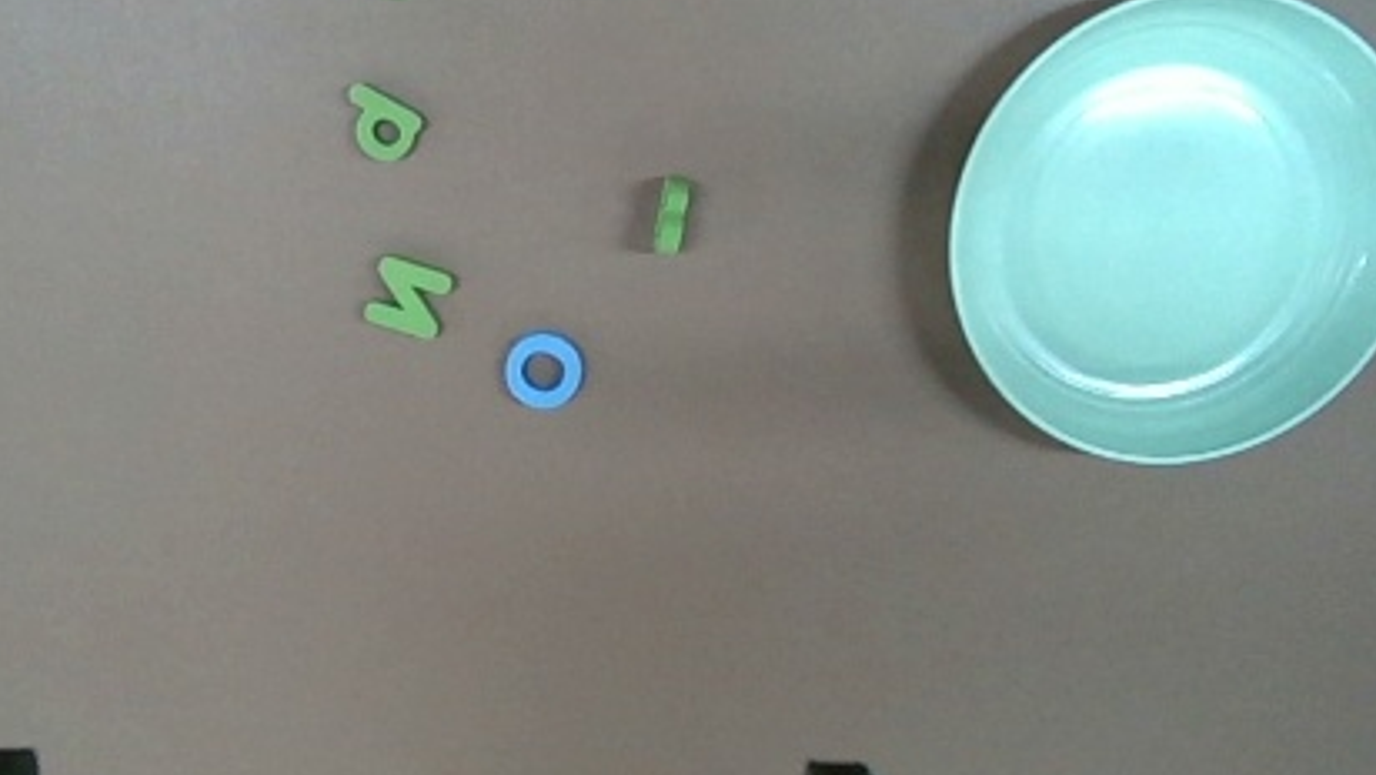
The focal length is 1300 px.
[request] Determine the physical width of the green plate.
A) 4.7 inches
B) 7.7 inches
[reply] B
